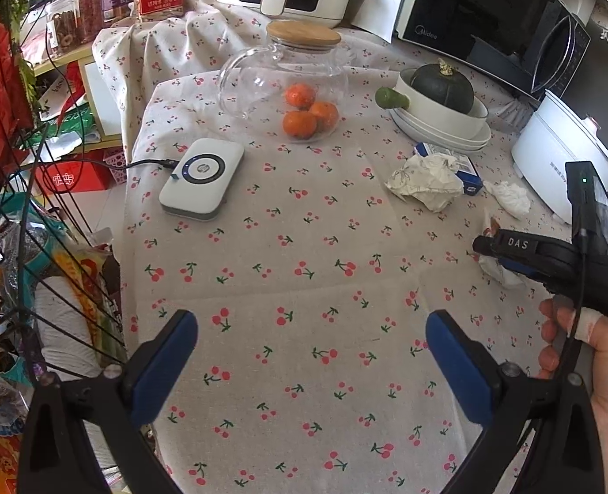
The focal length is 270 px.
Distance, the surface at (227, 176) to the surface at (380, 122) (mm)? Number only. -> 243
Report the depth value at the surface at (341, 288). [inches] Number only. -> 8.4
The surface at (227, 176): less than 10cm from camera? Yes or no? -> No
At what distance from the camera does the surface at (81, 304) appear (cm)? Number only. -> 16.7
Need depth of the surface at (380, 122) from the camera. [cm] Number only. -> 35.2
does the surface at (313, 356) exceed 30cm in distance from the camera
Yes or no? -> No
